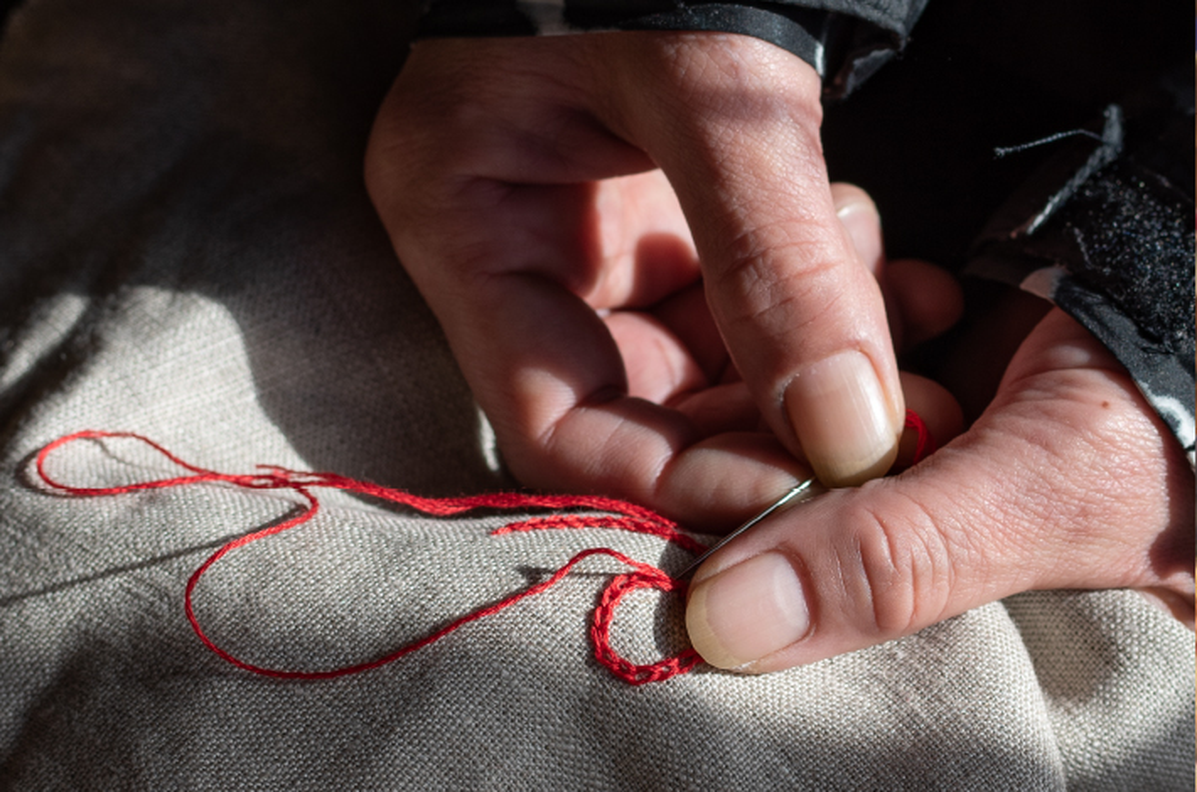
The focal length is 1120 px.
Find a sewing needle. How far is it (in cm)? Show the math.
Pixel: (752, 521)
Endpoints: (678, 575), (815, 479)
Apparent size = sqrt((815 - 678)^2 + (575 - 479)^2) = 167 px
Actual size: about 2.5 cm
Distance = focal length * actual size / apparent size = 1120 * 2.5 / 167 = 16.8 cm
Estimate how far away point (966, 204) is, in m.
0.212
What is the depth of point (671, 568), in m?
0.163
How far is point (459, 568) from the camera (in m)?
0.159
